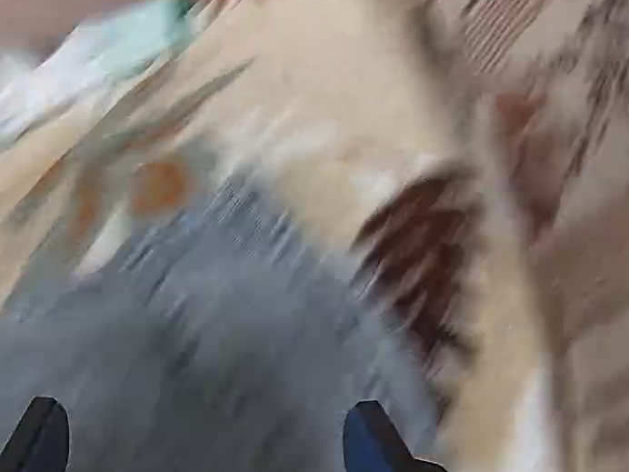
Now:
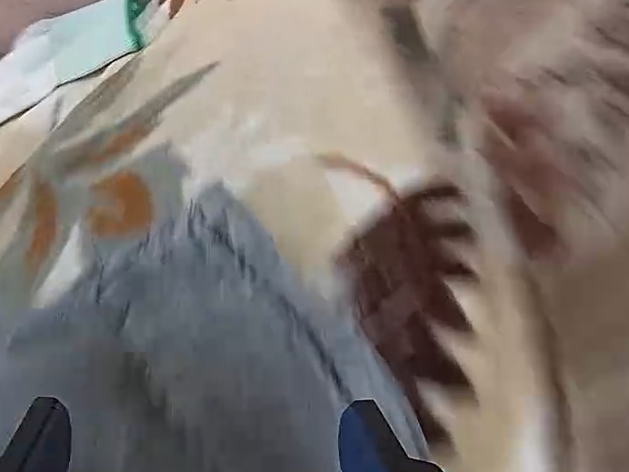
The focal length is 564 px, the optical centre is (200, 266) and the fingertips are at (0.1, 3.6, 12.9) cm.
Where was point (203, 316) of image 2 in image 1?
[229, 288]
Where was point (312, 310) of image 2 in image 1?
[328, 285]
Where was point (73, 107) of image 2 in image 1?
[118, 99]
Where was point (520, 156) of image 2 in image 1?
[521, 144]
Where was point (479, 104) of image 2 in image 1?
[486, 97]
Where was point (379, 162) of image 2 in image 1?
[397, 150]
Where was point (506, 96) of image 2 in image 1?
[510, 89]
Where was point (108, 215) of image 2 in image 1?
[146, 197]
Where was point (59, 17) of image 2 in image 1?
[107, 17]
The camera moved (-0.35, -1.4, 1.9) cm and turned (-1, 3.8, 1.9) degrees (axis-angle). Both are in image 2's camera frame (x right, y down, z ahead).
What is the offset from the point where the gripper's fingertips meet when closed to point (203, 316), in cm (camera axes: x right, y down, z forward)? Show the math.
In image 1: (229, 288)
Lens distortion: small
Corrected for the turn = (229, 288) rotated by (1, -3.8, -1.9) degrees = (192, 278)
Disparity in y = 278 - 316 = -38 px
Pixels from centre = 278 - 266 = 12 px
Depth = (focal length * move down - pixels from centre * move ahead) / disparity = (564 * (-1.4) - 12 * 1.9) / (-38) = (-789.6 - 22.8) / (-38) = -812.4 / (-38) = 21.4 cm
Right of the camera = (x - centre x) * depth / focal length = (203 - 200) * 21.4 / 564 = 0.1 cm
Down from the camera = (y - centre y) * depth / focal length = (316 - 266) * 21.4 / 564 = 1.9 cm
Offset = (right, down, depth) - fingertips = (0.1, 1.9, 21.4) - (0.1, 3.6, 12.9) = (0.0, -1.7, 8.5) cm
Between the fingers? no
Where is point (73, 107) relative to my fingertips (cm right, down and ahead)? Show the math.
In image 1: (118, 99)
Lens distortion: small
Corrected for the turn = (118, 99) rotated by (1, -3.8, -1.9) degrees = (73, 90)
Disparity in y = 90 - 107 = -17 px
Pixels from centre = 90 - 266 = -176 px
Depth = (focal length * move down - pixels from centre * move ahead) / disparity = (564 * (-1.4) - (-176) * 1.9) / (-17) = (-789.6 - (-334.4)) / (-17) = -455.2 / (-17) = 26.8 cm
Right of the camera ~ -6.3 cm
Down from the camera ~ -7.9 cm
Offset = (right, down, depth) - fingertips = (-6.3, -7.9, 26.8) - (0.1, 3.6, 12.9) = (-6.4, -11.5, 13.9) cm
Between the fingers? no
